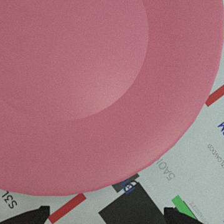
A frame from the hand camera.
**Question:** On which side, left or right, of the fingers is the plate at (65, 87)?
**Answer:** Left.

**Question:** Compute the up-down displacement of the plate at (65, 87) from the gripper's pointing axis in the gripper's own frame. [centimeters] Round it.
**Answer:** 9 cm up.

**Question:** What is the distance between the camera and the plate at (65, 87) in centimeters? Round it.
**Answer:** Roughly 17 cm.

